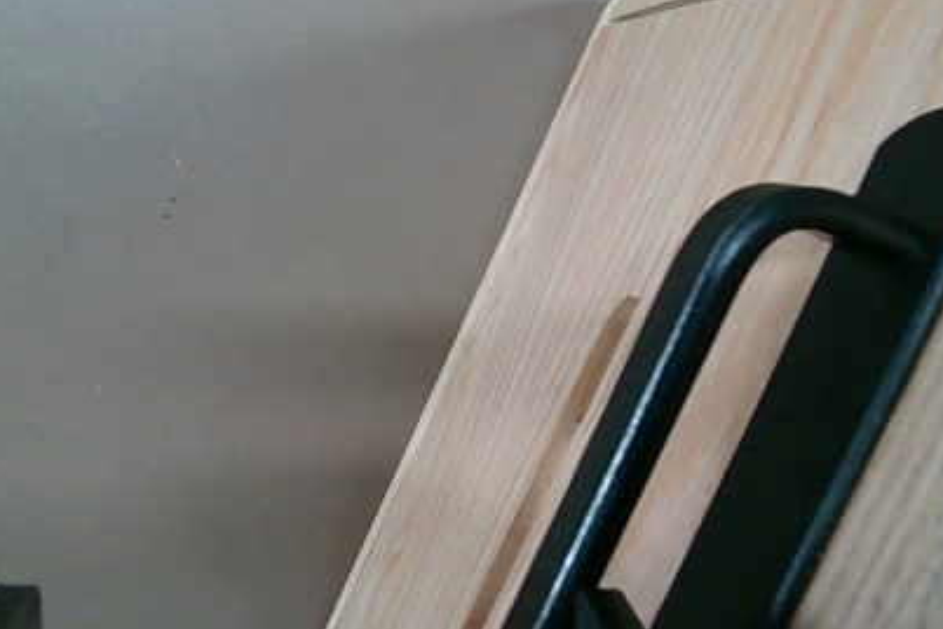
Relative to where the jaws point in the wrist view, the handle at [904, 235] is 0.061 m up.
In this image, the handle at [904, 235] sits on the gripper's right.
